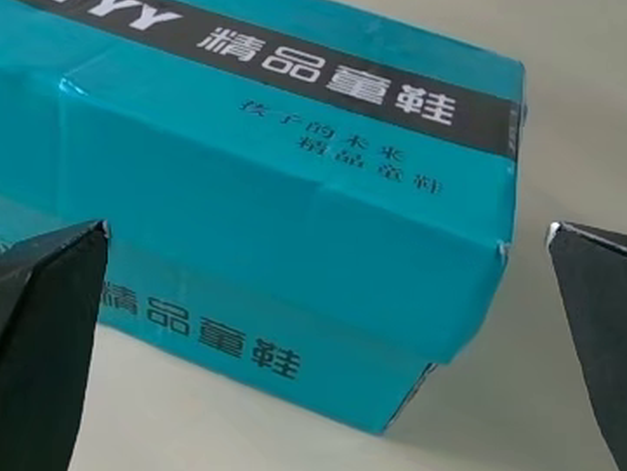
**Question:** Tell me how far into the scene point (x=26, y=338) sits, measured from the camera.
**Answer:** 7.0 centimetres

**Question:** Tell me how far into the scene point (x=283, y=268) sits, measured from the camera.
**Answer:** 17.7 centimetres

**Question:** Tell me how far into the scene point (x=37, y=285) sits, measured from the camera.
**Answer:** 7.4 centimetres

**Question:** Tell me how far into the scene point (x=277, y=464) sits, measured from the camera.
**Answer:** 21.6 centimetres

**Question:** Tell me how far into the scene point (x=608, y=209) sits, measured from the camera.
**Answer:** 31.5 centimetres

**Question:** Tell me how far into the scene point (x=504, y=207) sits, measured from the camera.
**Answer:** 17.1 centimetres

